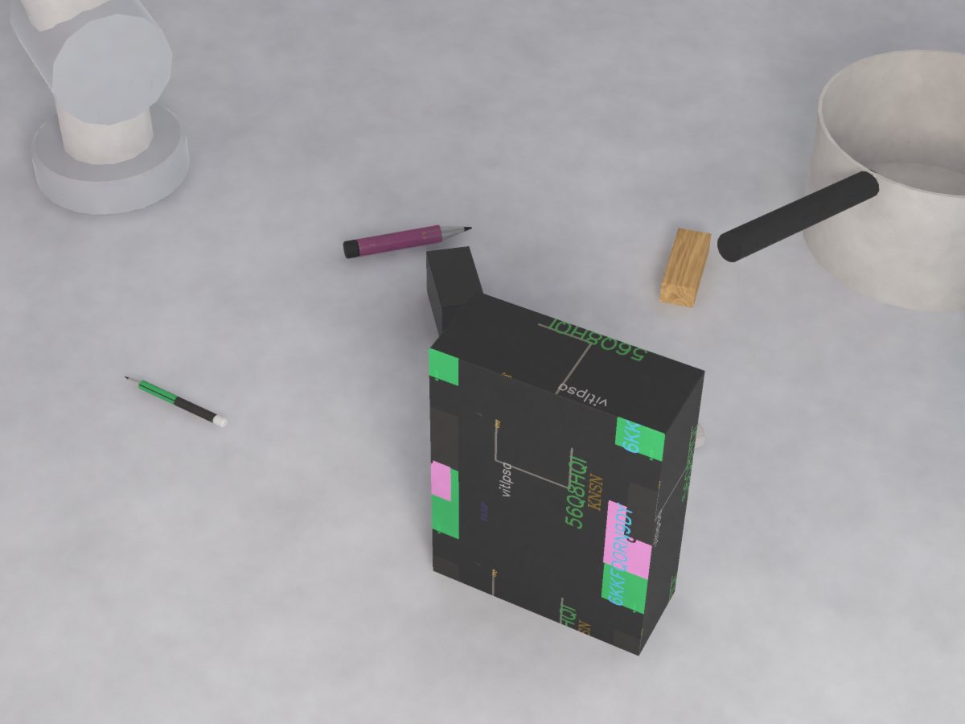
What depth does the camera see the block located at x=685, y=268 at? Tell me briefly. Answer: Around 1.33 m.
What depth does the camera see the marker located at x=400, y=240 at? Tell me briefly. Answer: Around 1.37 m.
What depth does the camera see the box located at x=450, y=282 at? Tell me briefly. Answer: Around 1.28 m.
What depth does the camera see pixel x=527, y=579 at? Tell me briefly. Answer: Around 1.09 m.
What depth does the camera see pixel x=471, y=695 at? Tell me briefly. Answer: Around 1.06 m.
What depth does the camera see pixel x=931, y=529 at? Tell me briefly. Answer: Around 1.16 m.
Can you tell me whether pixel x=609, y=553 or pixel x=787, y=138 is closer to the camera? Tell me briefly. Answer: Looks like pixel x=609, y=553.
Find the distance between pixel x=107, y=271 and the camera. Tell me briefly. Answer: 1.35 m from the camera.
